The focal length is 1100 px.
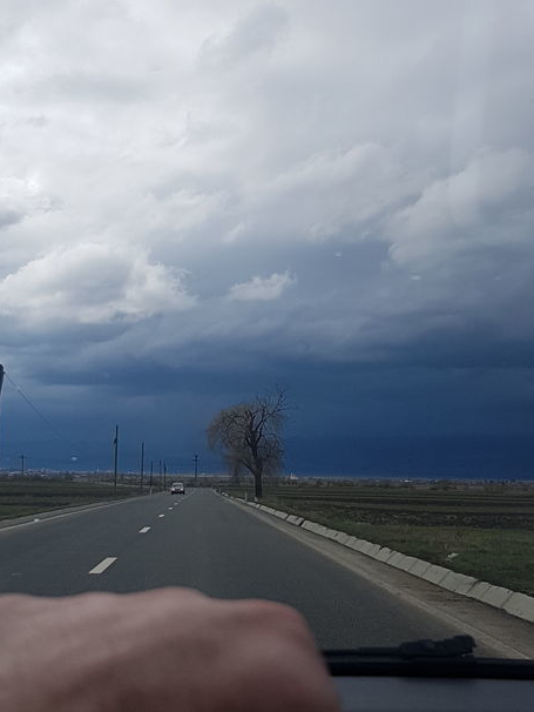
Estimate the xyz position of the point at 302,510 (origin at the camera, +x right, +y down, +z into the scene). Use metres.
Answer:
(1.10, 4.87, 34.64)

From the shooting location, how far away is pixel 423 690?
3794 millimetres

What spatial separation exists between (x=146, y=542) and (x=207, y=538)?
1315 millimetres

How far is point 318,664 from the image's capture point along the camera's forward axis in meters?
1.26

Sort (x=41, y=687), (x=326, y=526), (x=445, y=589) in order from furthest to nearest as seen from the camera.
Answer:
(x=326, y=526), (x=445, y=589), (x=41, y=687)

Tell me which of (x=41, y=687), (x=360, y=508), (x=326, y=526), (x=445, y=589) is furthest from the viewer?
(x=360, y=508)

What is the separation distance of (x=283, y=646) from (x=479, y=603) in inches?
383

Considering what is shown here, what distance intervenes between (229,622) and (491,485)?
73846mm

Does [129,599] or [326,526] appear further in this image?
[326,526]

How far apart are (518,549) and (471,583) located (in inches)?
70.2

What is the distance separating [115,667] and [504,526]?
63.6 ft

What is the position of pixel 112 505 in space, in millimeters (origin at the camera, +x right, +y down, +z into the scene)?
(-6090, 5898, 42724)

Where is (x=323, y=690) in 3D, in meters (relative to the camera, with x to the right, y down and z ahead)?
(0.06, 0.37, 1.21)

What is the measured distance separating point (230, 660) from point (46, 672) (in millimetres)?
203

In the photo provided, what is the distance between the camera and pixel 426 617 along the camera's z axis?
950cm

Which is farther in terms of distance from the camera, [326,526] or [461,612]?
[326,526]

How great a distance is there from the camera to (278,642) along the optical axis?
123 centimetres

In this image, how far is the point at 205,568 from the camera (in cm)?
1266

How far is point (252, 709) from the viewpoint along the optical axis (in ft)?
3.80

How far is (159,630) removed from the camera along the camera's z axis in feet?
4.06

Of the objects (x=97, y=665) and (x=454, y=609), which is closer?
(x=97, y=665)

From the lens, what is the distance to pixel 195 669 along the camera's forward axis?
1.18 meters

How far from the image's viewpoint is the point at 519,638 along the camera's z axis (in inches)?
310
